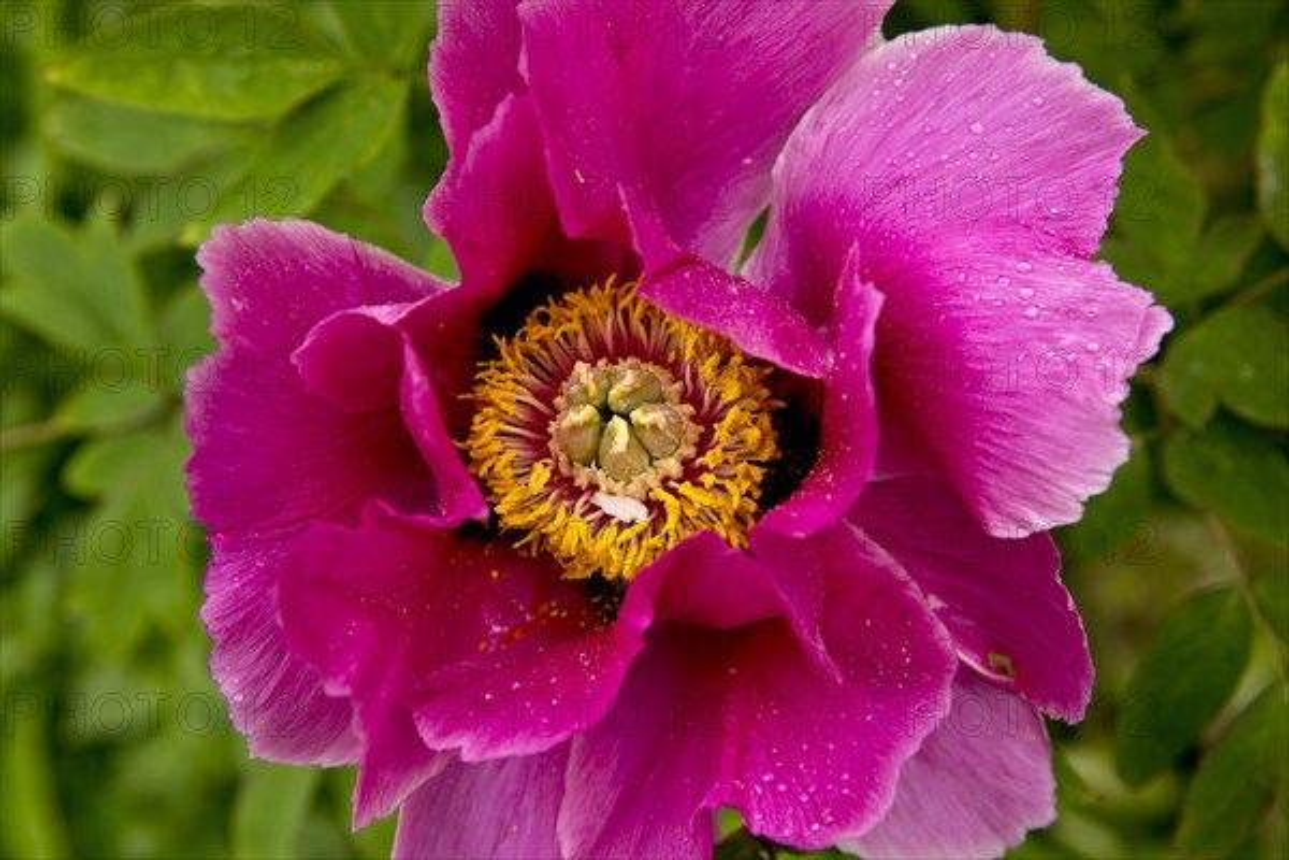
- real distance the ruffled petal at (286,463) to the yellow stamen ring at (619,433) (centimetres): 5
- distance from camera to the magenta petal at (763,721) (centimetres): 34
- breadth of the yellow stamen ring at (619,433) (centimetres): 5
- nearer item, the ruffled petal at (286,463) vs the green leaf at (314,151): ruffled petal
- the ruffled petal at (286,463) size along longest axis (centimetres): 8
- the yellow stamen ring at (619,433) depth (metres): 0.36
